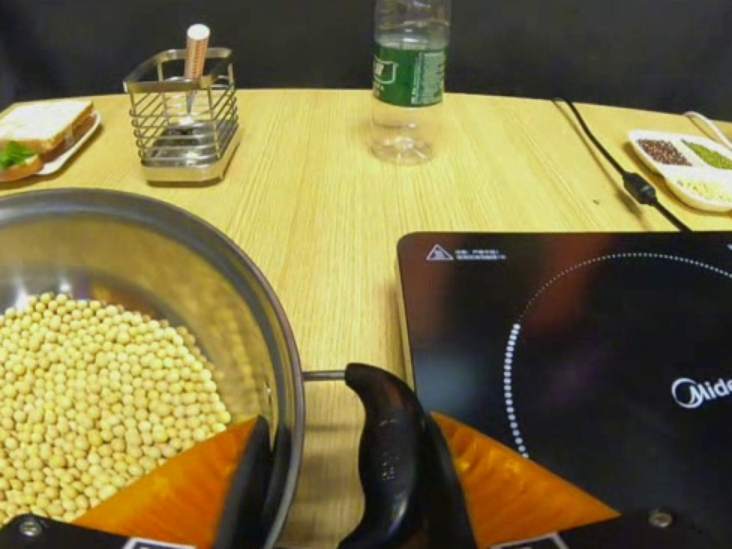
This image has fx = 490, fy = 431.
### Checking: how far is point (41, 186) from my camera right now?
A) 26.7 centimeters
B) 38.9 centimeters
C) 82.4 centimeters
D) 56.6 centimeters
B

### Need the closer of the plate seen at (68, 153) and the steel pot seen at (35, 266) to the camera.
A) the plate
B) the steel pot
B

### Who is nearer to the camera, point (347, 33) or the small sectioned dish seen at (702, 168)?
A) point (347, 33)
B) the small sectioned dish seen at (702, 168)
B

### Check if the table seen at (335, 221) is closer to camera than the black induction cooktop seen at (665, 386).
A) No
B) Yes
A

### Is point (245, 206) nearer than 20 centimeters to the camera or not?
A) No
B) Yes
A

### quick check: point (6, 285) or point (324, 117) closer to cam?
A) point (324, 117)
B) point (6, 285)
B

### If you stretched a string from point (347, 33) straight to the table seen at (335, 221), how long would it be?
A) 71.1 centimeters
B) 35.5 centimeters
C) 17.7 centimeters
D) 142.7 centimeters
B

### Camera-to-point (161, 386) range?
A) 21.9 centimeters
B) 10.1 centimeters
A

